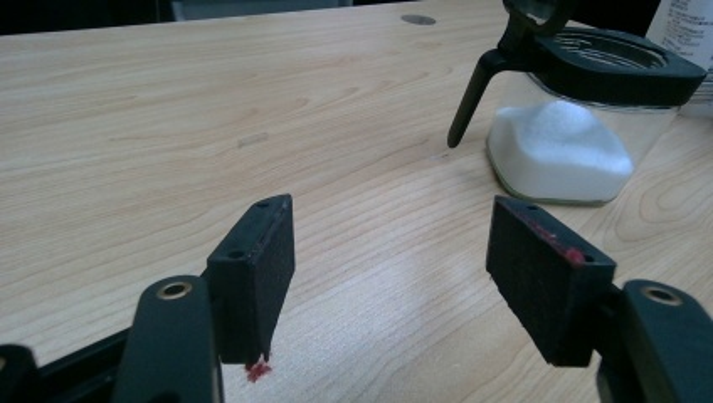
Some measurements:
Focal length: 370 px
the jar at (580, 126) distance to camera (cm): 19.1
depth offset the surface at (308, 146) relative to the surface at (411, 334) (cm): 9.6
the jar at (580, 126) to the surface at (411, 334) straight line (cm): 14.1
